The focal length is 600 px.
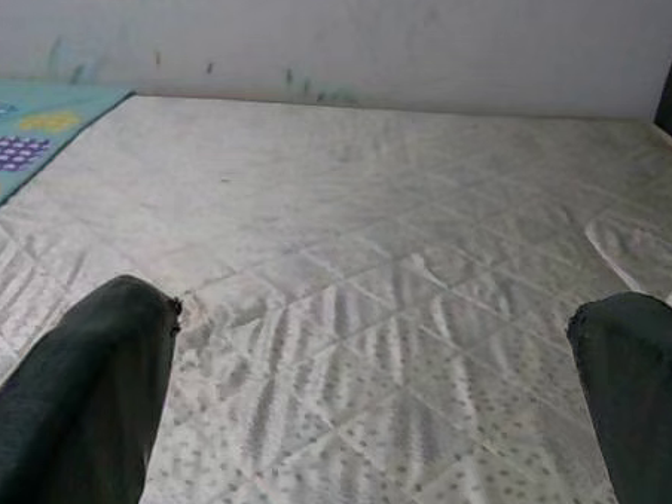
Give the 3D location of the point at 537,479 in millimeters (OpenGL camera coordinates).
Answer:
(178, -202, -528)

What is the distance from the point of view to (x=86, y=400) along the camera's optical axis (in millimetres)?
65

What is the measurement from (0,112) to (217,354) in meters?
0.896

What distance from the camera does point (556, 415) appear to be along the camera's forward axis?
1.961 ft

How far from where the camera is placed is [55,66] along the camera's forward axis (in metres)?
1.401

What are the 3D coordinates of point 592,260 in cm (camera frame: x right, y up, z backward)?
(36.2, -1.3, -86.0)

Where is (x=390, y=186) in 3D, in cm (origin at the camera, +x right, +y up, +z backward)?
(9.1, 10.9, -103.0)

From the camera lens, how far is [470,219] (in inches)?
37.16

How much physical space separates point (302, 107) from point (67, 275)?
2.431ft

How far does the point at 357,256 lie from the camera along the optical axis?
83.6 centimetres

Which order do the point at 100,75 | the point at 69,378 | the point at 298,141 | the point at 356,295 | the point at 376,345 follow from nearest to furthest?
the point at 69,378 < the point at 376,345 < the point at 356,295 < the point at 298,141 < the point at 100,75

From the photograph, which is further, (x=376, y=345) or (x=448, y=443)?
(x=376, y=345)

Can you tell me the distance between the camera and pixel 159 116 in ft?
4.172

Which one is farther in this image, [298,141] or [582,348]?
[298,141]

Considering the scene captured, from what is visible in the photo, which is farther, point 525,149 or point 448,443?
point 525,149

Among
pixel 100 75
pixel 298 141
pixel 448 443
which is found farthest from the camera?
pixel 100 75

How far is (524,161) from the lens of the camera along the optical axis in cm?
114.9

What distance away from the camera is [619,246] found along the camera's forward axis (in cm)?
90.0

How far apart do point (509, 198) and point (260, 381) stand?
585 mm

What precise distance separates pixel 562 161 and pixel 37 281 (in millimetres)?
920

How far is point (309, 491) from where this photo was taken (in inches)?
19.90

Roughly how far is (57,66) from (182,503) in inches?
48.08

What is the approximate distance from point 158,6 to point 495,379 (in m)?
1.107
